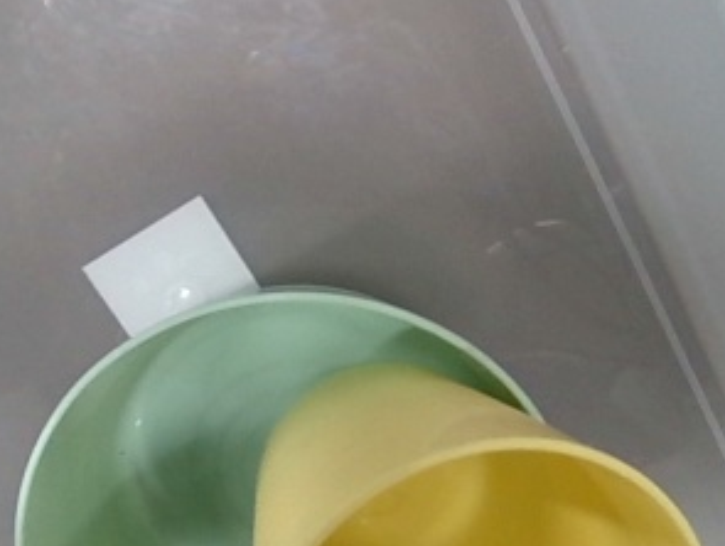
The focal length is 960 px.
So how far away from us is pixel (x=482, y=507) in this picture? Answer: Roughly 23.0 cm.
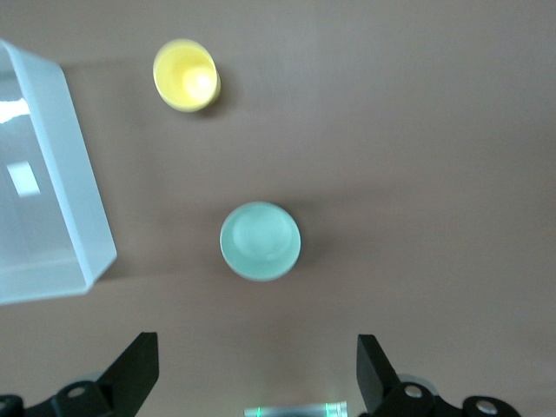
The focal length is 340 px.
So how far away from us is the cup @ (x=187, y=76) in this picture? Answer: Roughly 47.4 cm.
